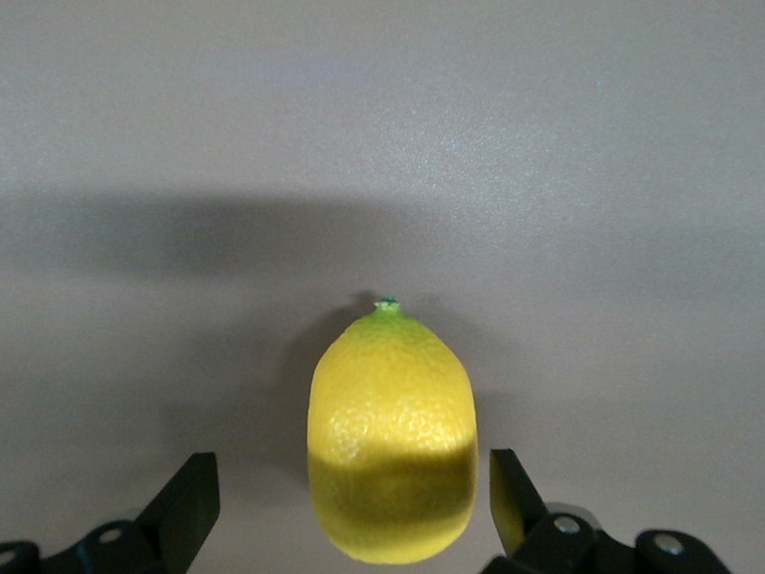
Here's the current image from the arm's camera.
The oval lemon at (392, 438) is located 4 centimeters from the end effector's fingertips.
